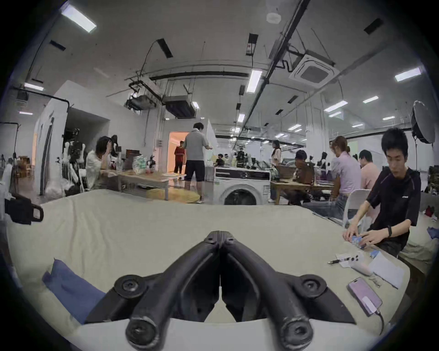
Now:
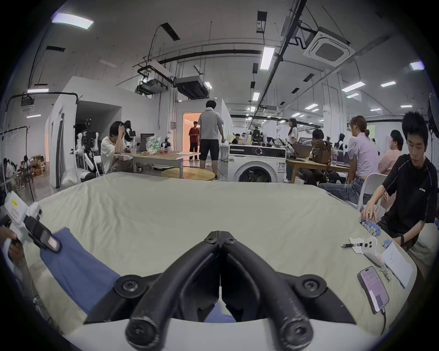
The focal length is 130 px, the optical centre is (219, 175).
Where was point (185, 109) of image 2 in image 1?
[172, 128]
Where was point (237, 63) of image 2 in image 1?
[225, 84]
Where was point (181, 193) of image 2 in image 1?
[168, 217]
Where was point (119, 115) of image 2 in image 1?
[107, 129]
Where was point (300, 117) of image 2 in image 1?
[283, 137]
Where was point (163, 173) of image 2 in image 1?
[148, 193]
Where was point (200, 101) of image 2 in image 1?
[187, 120]
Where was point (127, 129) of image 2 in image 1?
[114, 144]
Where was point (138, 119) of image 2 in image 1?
[125, 134]
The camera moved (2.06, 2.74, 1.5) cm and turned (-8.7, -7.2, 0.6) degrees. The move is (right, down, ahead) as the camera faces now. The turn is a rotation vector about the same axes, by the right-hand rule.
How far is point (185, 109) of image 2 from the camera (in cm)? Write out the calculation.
In image 1: (172, 128)
Lens distortion: too large to triangulate
Estimated depth ≈ 588.8 cm
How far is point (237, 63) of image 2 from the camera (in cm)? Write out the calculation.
In image 1: (225, 84)
Lens distortion: too large to triangulate
Estimated depth ≈ 479.6 cm
